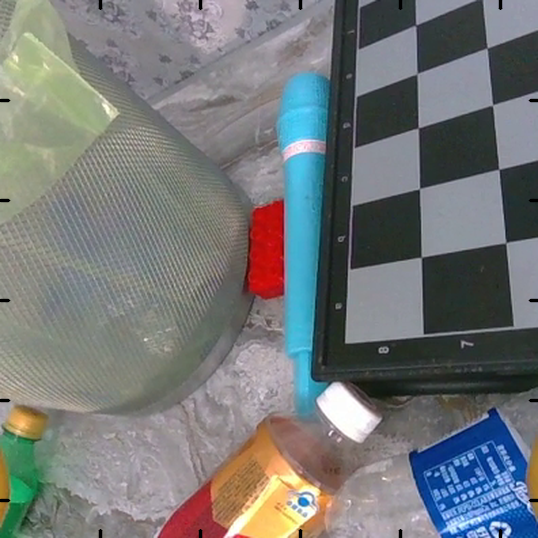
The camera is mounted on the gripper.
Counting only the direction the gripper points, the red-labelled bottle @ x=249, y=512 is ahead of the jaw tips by 4.1in.
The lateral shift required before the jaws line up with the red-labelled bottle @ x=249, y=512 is 0.3in to the left.
